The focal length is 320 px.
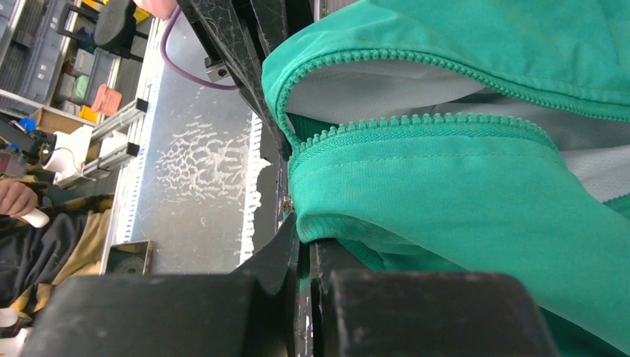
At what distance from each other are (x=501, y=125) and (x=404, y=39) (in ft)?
0.17

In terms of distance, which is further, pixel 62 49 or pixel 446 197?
pixel 62 49

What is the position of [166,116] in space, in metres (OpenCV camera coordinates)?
(-0.314, -0.144, 0.696)

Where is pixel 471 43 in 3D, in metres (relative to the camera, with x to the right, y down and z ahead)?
(0.073, -0.063, 0.145)

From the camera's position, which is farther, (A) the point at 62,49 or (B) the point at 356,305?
(A) the point at 62,49

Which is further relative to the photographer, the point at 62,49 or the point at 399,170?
the point at 62,49

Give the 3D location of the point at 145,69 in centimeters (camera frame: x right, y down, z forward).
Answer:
(-43.7, -29.8, 84.3)

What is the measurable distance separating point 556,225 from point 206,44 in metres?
0.21

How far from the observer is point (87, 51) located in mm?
3461

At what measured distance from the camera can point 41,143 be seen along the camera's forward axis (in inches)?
33.50

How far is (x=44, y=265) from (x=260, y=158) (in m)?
0.76

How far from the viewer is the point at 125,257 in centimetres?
62.4

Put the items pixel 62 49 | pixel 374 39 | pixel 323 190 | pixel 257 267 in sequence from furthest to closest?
pixel 62 49, pixel 374 39, pixel 323 190, pixel 257 267

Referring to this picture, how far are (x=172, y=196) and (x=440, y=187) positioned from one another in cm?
57.0

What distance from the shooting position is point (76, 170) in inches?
33.84

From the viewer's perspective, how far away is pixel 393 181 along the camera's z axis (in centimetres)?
10.8

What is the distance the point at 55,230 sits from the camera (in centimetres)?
87.2

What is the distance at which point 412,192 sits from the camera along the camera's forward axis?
0.357ft

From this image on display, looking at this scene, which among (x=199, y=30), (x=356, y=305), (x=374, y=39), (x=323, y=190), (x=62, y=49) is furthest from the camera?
(x=62, y=49)

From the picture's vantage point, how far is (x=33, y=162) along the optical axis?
85.0 cm

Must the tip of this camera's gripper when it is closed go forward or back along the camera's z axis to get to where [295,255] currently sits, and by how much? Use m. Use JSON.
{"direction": "back", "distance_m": 0.053}

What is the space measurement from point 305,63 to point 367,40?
0.085 ft

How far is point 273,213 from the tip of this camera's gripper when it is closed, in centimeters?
29.0

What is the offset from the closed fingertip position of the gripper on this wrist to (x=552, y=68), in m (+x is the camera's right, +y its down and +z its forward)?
(0.118, -0.073, 0.002)

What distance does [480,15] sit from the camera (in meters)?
0.15

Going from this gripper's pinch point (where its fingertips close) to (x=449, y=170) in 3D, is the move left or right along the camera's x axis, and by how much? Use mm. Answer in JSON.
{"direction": "right", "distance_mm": 51}

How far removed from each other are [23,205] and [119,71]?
3.20 meters
